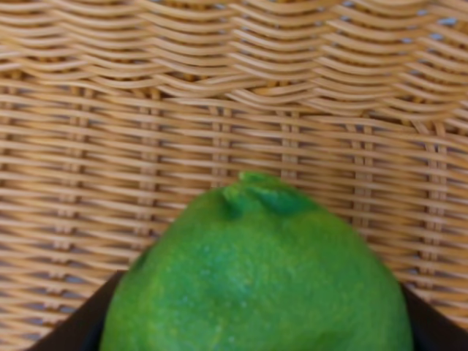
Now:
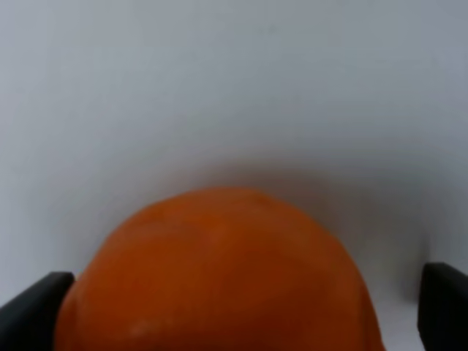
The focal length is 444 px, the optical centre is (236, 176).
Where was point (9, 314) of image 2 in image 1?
on the gripper
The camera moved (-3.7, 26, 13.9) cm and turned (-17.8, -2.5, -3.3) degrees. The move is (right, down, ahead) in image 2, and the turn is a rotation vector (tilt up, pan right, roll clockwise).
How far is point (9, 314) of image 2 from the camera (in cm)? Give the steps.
Same point in image 1: it moves with the camera, so can't triangulate
Depth by eye: about 9.2 cm
